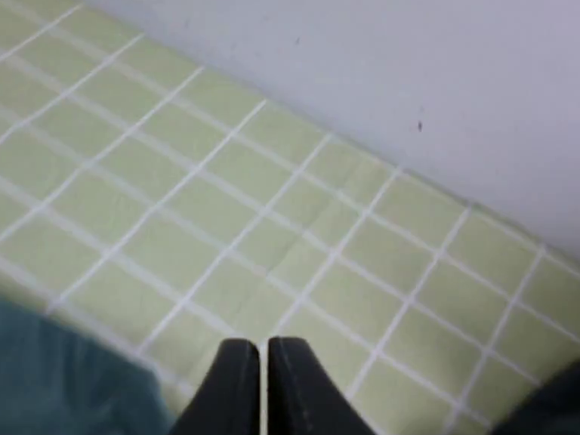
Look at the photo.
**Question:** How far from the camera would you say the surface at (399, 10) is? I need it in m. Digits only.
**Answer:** 0.367

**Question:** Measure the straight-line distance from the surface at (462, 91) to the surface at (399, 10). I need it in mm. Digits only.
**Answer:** 59

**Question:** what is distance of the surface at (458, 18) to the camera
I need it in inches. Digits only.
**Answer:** 14.0

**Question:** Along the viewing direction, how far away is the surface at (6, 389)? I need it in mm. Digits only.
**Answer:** 291

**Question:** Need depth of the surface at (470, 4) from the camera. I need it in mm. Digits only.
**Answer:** 345

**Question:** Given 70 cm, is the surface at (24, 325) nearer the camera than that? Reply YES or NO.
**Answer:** YES.

